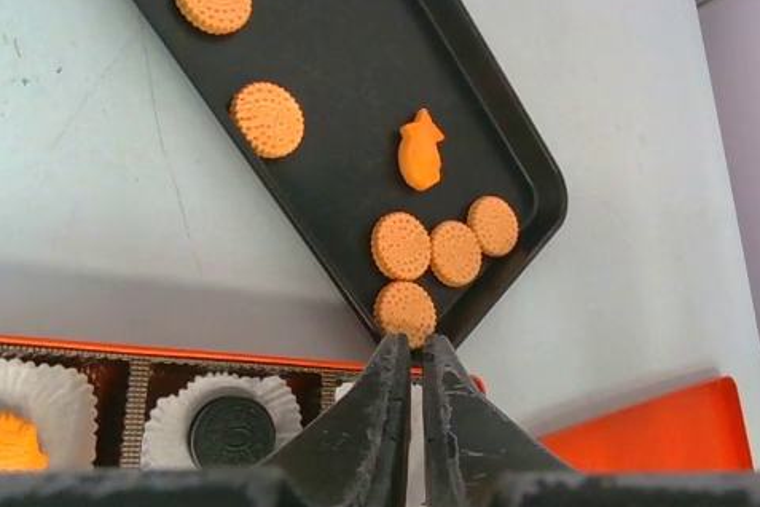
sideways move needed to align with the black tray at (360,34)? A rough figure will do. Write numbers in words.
Four centimetres left

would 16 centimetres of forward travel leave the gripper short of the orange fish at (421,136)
Yes

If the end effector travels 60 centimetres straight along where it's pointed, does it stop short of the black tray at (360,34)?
No

